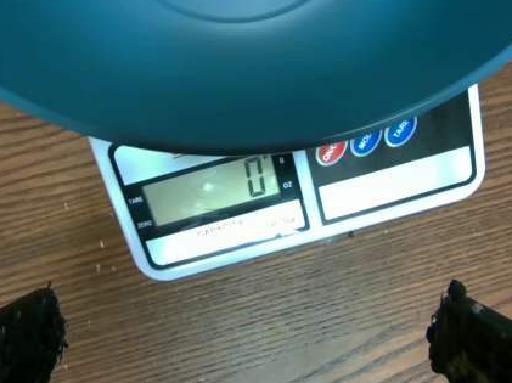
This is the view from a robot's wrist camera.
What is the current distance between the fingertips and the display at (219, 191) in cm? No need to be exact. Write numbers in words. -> seven centimetres
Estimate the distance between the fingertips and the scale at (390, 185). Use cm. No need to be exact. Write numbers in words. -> nine centimetres
